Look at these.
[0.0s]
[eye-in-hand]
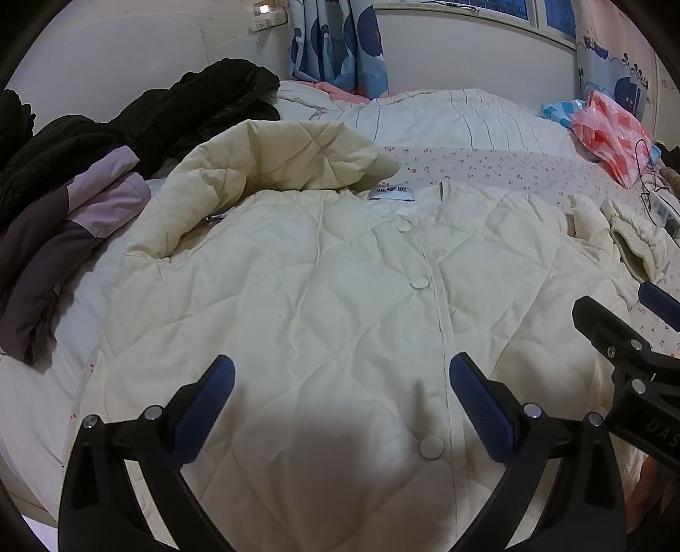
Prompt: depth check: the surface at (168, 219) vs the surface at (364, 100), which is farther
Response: The surface at (364, 100).

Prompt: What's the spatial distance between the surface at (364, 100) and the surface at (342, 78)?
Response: 22.5 cm.

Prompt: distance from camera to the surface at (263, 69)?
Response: 45.2 cm.

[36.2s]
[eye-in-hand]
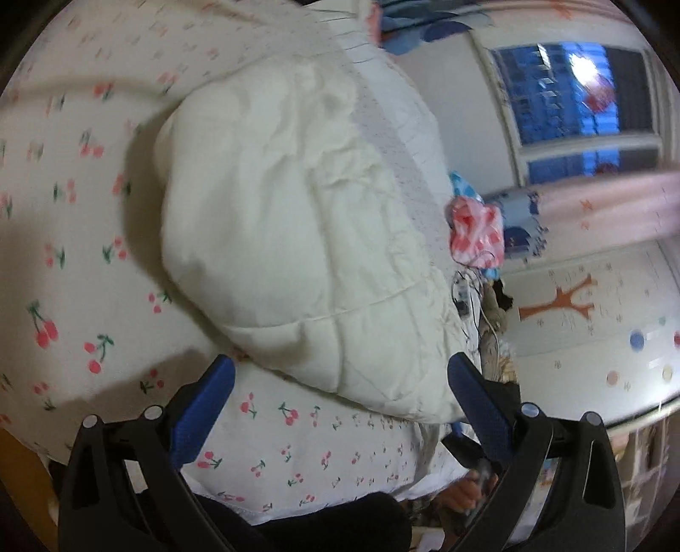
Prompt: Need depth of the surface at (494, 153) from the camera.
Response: 102.4 cm.

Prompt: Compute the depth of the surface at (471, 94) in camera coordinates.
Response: 81.5 cm.

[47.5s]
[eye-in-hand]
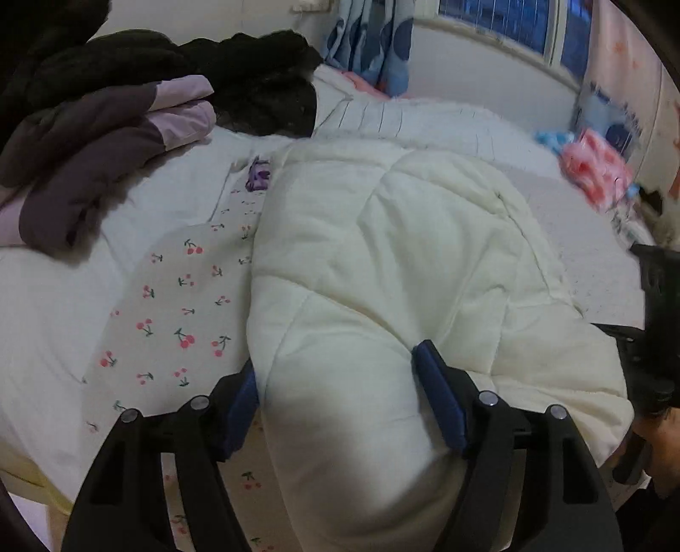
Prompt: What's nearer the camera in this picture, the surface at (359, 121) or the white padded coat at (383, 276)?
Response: The white padded coat at (383, 276).

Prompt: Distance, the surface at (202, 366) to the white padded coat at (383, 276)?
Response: 13.8 cm.

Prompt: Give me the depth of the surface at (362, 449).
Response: 8.1 cm.

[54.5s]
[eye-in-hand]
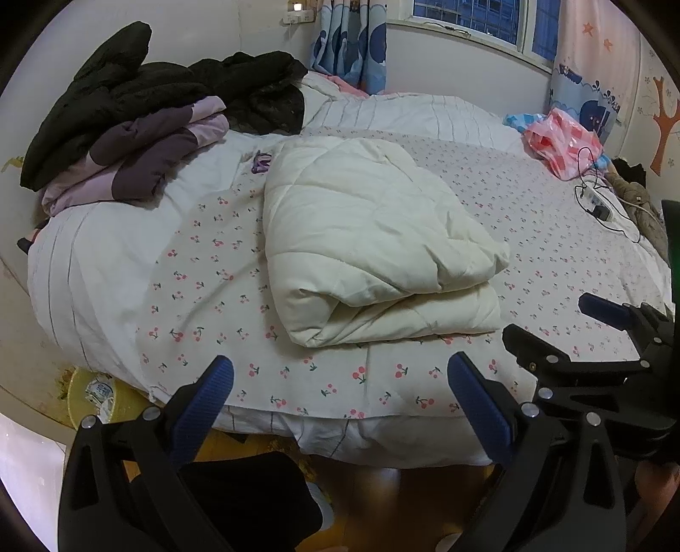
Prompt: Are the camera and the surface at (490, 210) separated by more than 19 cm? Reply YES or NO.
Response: YES.

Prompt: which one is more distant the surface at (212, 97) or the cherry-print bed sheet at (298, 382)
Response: The surface at (212, 97).

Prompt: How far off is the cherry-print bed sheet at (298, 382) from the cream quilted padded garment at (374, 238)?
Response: 14.9 cm.

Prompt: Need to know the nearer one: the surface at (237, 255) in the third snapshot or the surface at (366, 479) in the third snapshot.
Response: The surface at (366, 479) in the third snapshot.

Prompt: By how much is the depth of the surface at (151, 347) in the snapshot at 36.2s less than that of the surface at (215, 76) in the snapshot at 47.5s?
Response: 25.5 cm.

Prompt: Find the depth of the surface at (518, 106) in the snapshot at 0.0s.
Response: 53.4 cm.

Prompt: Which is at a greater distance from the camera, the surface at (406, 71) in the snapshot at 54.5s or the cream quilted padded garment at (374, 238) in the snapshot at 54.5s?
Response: The surface at (406, 71) in the snapshot at 54.5s.

